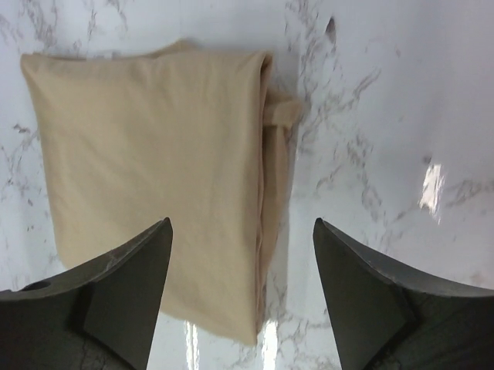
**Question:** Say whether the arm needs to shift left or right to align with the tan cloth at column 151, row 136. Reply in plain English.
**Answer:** Aligning the TCP with the tan cloth requires a shift to the left.

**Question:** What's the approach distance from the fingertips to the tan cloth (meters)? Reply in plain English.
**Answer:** In the pointing direction, the distance still to close between the jaws and the tan cloth is 0.10 m.

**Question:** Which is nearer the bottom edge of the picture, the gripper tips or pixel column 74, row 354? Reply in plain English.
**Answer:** Pixel column 74, row 354 is nearer the bottom of the picture than the gripper tips.

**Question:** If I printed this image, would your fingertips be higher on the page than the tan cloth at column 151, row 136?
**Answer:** No.

